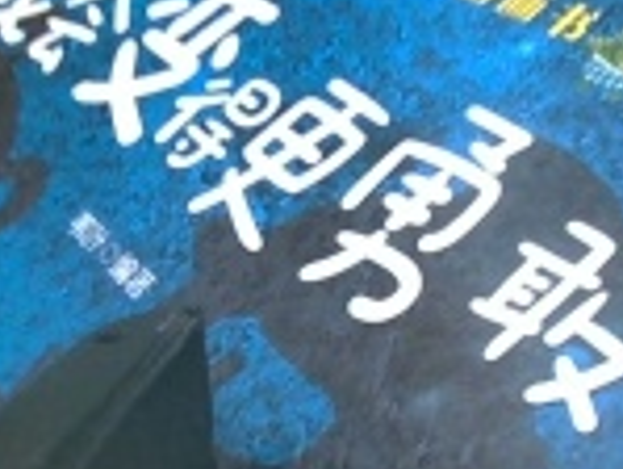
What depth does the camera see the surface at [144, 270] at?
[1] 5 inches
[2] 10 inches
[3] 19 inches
1
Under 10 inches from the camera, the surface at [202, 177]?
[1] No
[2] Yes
2
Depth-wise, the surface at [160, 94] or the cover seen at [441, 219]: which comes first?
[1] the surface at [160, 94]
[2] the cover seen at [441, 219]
2
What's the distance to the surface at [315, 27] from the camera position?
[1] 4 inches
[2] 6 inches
2
